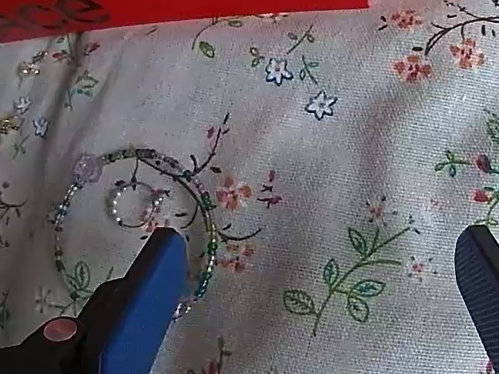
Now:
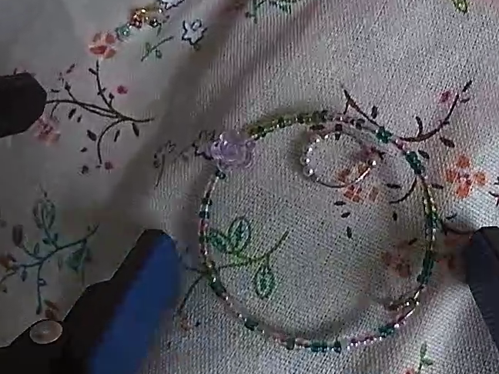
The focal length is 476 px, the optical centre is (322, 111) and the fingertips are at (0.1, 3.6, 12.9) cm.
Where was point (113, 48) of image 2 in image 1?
out of view
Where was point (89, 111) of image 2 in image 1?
out of view
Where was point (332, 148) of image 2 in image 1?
[130, 197]
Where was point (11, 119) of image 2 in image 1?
out of view
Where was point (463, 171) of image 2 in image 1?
[229, 189]
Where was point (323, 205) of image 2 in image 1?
[132, 241]
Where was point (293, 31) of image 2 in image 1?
[95, 110]
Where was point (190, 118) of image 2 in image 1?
[45, 195]
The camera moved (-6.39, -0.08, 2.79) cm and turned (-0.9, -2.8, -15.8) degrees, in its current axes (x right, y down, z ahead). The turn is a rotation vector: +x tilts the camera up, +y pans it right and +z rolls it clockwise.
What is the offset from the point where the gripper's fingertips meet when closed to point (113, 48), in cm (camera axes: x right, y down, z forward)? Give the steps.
Same point in image 1: out of view, so can't triangulate
Depth by eye ≈ 15.1 cm
Right of the camera ≈ -7.2 cm
Down from the camera ≈ -2.1 cm
Offset = (right, down, depth) − fingertips = (-7.2, -2.1, 15.1) − (0.1, 3.6, 12.9) = (-7.3, -5.7, 2.2) cm
Between the fingers? no
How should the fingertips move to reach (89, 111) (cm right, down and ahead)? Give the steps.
Same point in image 1: out of view, so can't triangulate
Depth by eye ≈ 14.2 cm
Right of the camera ≈ -7.6 cm
Down from the camera ≈ 0.0 cm
Offset = (right, down, depth) − fingertips = (-7.6, 0.0, 14.2) − (0.1, 3.6, 12.9) = (-7.7, -3.6, 1.3) cm
Between the fingers? no
